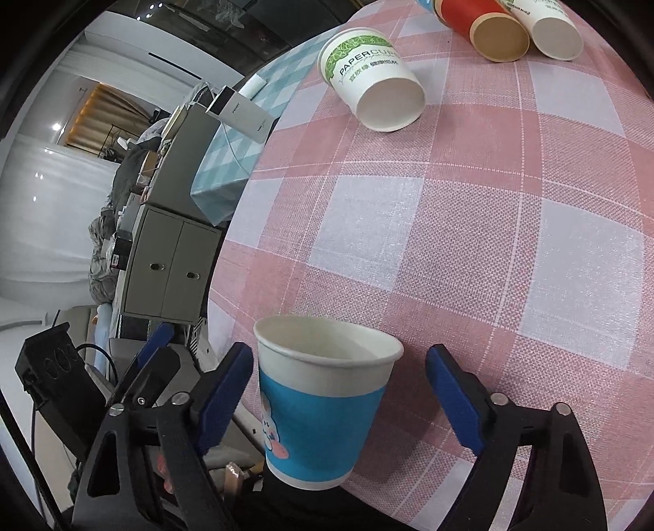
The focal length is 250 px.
### Estimate, in the real 3D scene, the distance from the spot at (336, 227) to the cartoon animal near (271, 433). Tell me briefly.
They're about 0.140 m apart.

### Estimate the distance between the camera and the spot at (240, 239). Tell me briefly.
About 0.256 m from the camera.

### How far away from the viewer does the cartoon animal near (271, 433) sit? Tell me briefly.
I'd estimate 0.100 m.

### Estimate how far from the lens the spot at (325, 114) is. Tell me briefly.
Estimated at 0.220 m.

### depth from camera for the spot at (502, 250)
Tell me briefly.
About 0.111 m from the camera.

